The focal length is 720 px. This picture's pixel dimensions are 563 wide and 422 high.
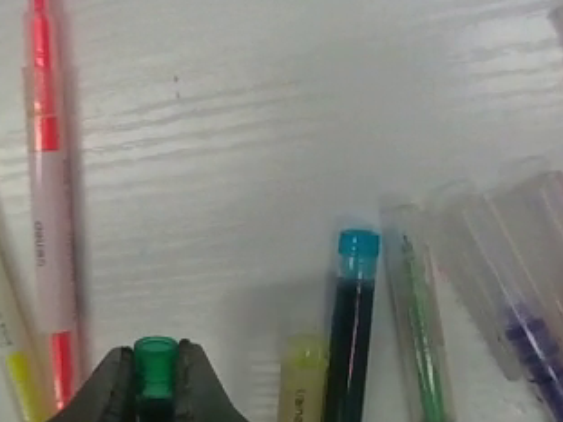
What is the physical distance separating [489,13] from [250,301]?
8.4 centimetres

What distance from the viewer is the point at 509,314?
6.67 inches

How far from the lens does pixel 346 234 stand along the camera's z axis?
0.17m

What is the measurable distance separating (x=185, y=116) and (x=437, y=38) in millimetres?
60

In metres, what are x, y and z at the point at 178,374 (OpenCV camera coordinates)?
(-0.018, 0.028, 0.122)

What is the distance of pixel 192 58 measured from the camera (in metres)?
0.17

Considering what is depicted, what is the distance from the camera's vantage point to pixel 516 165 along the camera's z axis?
167 mm

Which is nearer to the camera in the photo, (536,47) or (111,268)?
(536,47)

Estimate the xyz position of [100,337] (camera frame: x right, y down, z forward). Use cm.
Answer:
(-4.9, 3.4, 18.7)

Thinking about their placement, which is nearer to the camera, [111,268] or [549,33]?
[549,33]

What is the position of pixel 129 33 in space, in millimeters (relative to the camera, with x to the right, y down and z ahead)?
(-37, -43, 174)

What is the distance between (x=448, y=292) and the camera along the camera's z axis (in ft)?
0.56

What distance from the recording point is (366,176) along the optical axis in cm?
17.1

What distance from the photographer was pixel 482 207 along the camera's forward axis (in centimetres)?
16.8

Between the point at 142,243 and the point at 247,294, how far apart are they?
3.0 centimetres

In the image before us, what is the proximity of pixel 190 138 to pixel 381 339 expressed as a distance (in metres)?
0.07

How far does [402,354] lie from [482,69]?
0.07m

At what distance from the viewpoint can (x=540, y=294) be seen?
0.550ft

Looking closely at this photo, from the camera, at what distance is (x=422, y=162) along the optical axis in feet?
0.56

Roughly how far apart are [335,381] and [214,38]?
0.09 m
